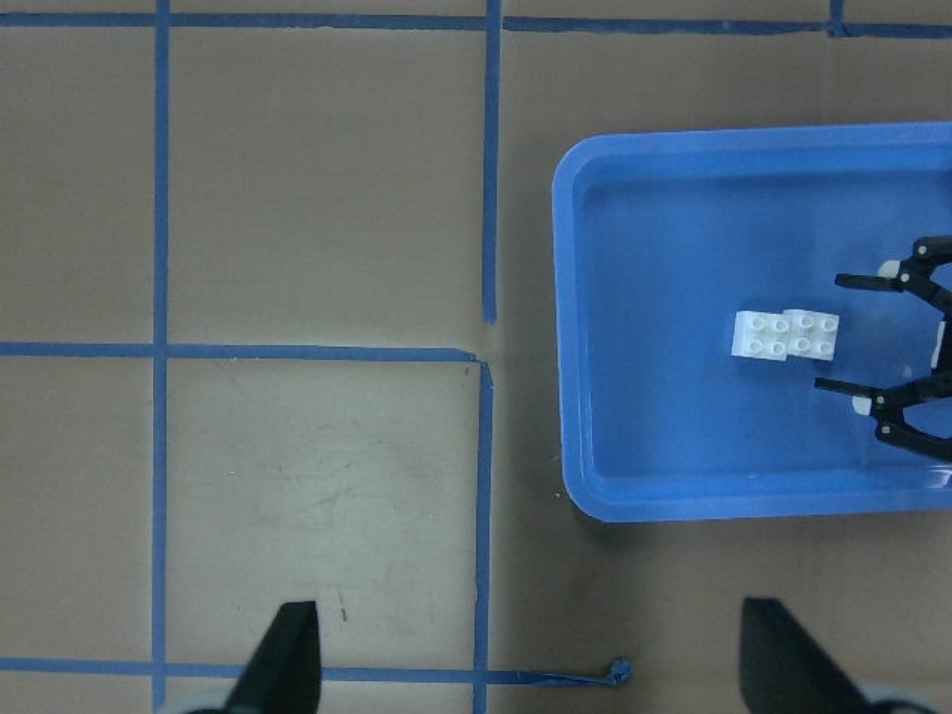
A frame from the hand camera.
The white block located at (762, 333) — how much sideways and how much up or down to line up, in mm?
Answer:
185 mm to the right, 41 mm up
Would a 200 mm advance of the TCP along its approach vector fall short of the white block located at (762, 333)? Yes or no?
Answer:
Yes
